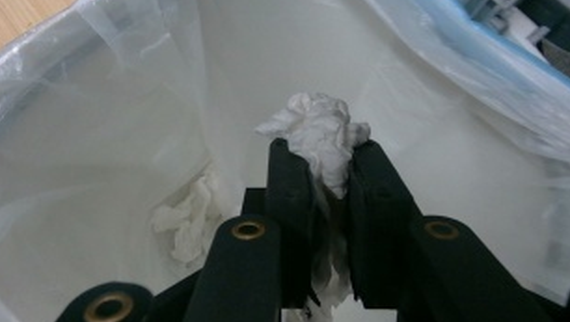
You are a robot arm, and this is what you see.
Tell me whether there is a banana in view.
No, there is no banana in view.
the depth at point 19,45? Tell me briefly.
Measured from the camera, point 19,45 is 133 mm away.
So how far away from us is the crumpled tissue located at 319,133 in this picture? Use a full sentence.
From where the picture was taken, the crumpled tissue located at 319,133 is about 102 mm away.
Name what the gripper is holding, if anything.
The gripper is holding a crumpled white tissue.
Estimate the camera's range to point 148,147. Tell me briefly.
Point 148,147 appears at a camera distance of 249 mm.
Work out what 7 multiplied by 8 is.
7 multiplied by 8 is 56.
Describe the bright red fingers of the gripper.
The gripper's fingers are actually black, not red.
